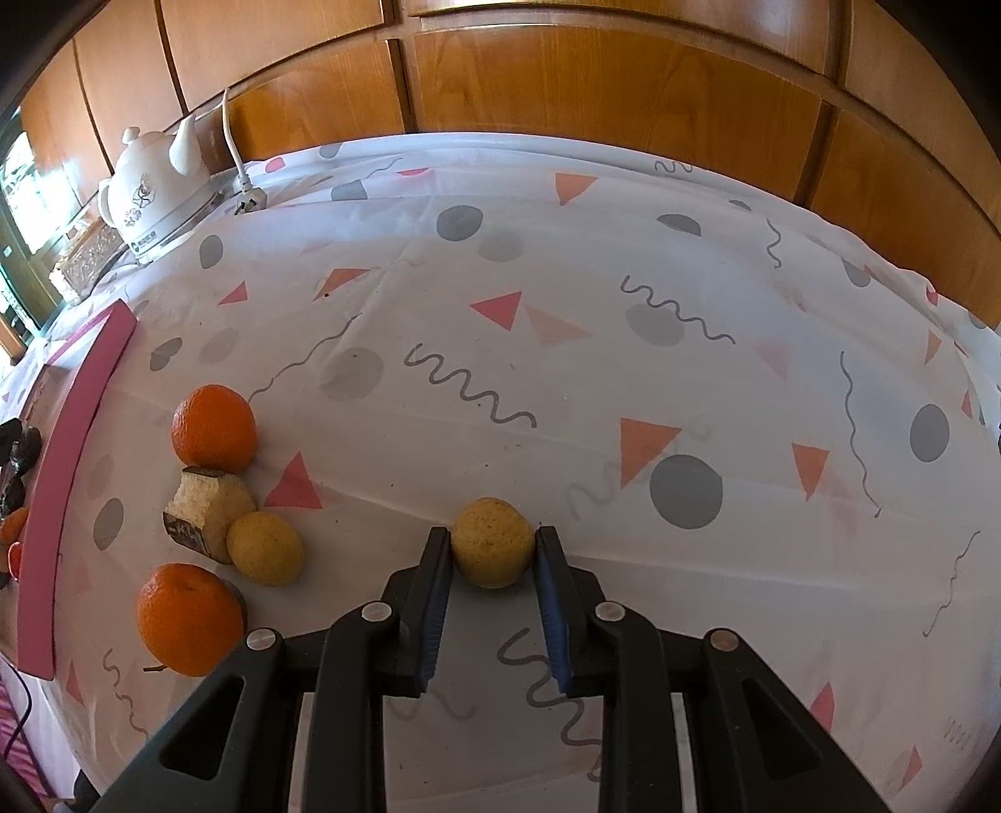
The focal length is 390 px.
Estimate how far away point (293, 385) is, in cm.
16.2
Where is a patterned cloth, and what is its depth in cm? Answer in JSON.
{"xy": [749, 419], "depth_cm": 14.0}
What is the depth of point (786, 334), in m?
0.153
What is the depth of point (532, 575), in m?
0.115
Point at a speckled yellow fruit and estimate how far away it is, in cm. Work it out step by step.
Location: (492, 537)
Opposite edges: (459, 513), (521, 574)
Size in pixels = sqrt((521 - 459)^2 + (574 - 513)^2) = 87 px
True size: about 2.6 cm
Depth = focal length * true size / size in pixels = 390 * 2.6 / 87 = 11.7 cm
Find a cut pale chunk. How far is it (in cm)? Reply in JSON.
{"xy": [210, 498], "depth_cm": 10.4}
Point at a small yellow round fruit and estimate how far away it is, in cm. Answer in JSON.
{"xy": [262, 543], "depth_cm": 10.3}
